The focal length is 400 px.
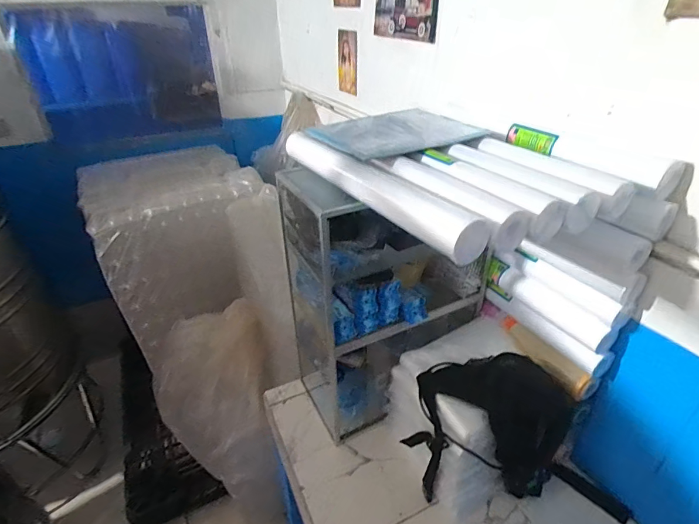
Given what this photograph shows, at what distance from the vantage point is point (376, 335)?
2.816ft

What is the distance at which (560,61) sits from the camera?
721 millimetres

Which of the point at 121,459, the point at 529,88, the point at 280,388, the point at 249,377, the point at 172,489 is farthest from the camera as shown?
the point at 121,459

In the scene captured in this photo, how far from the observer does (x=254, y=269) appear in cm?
170.7

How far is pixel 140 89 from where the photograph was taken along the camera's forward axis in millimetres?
2080

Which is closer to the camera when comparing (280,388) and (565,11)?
(565,11)

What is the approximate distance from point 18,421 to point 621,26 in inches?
81.91

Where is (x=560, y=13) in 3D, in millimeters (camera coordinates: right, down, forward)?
(367, -434, 701)

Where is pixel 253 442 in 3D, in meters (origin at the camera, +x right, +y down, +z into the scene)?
(-0.308, 0.577, 1.285)

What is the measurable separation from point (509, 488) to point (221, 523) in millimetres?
1319

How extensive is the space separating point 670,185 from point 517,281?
12.81 inches

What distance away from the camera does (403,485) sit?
2.851ft

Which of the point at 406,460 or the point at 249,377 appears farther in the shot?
the point at 249,377

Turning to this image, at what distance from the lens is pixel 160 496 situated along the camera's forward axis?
158.6 centimetres

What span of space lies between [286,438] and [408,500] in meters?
0.33

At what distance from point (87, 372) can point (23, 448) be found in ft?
1.02

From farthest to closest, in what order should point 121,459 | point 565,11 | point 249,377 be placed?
1. point 121,459
2. point 249,377
3. point 565,11

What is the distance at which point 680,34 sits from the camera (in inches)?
22.39

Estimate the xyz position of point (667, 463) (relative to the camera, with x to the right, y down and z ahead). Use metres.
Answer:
(0.577, 0.366, 0.731)

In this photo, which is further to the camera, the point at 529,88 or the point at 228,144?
the point at 228,144

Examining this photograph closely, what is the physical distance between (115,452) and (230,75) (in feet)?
5.77

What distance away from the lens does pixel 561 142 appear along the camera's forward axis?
744 mm

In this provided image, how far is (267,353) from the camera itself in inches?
50.22
